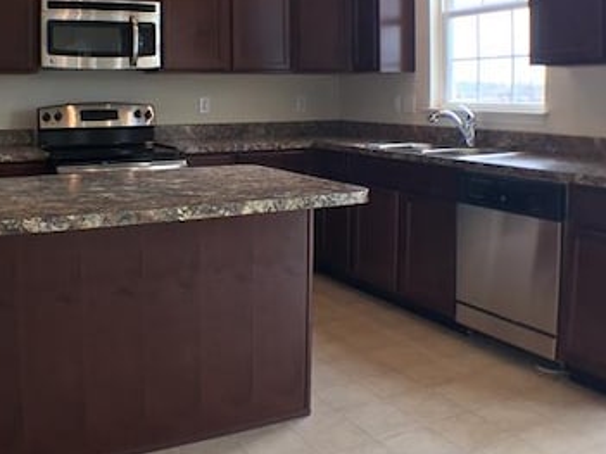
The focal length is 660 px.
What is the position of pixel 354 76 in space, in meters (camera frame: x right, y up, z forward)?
(0.38, 1.11, 4.85)

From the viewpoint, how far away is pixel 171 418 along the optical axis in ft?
7.48

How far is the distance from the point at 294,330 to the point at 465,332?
1275mm

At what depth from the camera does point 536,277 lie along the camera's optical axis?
3015 millimetres

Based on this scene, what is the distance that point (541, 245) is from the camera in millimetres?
2969

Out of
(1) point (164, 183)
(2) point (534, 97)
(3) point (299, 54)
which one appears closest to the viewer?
(1) point (164, 183)

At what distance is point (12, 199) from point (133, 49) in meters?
2.12

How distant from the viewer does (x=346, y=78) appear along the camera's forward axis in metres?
4.95

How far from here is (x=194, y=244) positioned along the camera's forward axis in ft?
7.23

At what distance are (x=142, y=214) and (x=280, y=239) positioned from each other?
2.14 ft

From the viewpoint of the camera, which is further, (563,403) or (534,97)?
(534,97)

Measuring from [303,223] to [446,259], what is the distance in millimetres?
1277

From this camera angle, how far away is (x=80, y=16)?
143 inches

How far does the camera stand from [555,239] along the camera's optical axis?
2911 millimetres

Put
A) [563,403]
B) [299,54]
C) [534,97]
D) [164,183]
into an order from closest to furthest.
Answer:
[164,183] < [563,403] < [534,97] < [299,54]

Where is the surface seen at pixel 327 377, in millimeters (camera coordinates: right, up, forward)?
(92, -627, 2906)

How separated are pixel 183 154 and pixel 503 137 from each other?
1.81 metres

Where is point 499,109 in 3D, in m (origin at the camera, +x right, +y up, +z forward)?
(1.10, 0.67, 3.82)

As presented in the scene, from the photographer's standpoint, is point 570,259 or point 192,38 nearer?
point 570,259

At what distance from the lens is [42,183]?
226cm

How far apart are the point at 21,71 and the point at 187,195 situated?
85.6 inches

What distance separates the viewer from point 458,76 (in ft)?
13.6

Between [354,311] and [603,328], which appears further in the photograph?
[354,311]
